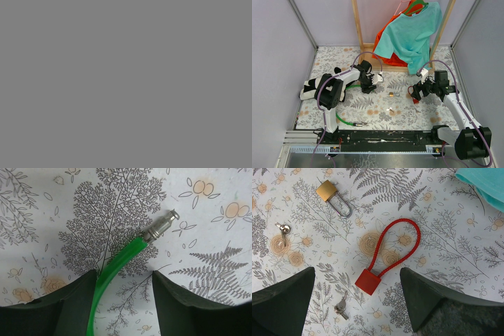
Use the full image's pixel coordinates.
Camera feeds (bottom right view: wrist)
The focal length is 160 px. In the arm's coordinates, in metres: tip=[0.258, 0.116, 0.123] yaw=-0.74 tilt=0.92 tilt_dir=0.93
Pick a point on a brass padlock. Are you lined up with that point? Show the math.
Brass padlock: pixel (326, 191)
Where the gripper would land if lowered vertically: (367, 265)
Gap right in the picture ≈ -0.068 m
Gap up in the picture ≈ 0.128 m
Picture right, in the arm's axes = (cos(yaw), sin(yaw)) = (cos(-0.74), sin(-0.74)) = (0.738, -0.674)
Picture up, in the arm's axes = (-sin(yaw), cos(yaw)) = (0.674, 0.738)
Move = gap right × picture right + gap up × picture up = -0.068 × (0.738, -0.674) + 0.128 × (0.674, 0.738) = (0.036, 0.140) m
Goal = tip + move = (0.258, 0.116) + (0.036, 0.140) = (0.294, 0.256) m
Length of the move = √(0.036² + 0.140²) = 0.145 m
Lined up (within 0.02 m)? 0.145 ≥ 0.02, so no
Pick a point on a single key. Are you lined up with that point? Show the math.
Single key: pixel (283, 229)
Where the gripper would land if lowered vertically: (367, 265)
Gap right in the picture ≈ -0.157 m
Gap up in the picture ≈ 0.067 m
Picture right, in the arm's axes = (cos(yaw), sin(yaw)) = (cos(-0.74), sin(-0.74)) = (0.738, -0.674)
Picture up, in the arm's axes = (-sin(yaw), cos(yaw)) = (0.674, 0.738)
Move = gap right × picture right + gap up × picture up = -0.157 × (0.738, -0.674) + 0.067 × (0.674, 0.738) = (-0.071, 0.155) m
Goal = tip + move = (0.258, 0.116) + (-0.071, 0.155) = (0.187, 0.271) m
Length of the move = √((-0.071)² + 0.155²) = 0.170 m
Lined up (within 0.02 m)? 0.170 ≥ 0.02, so no
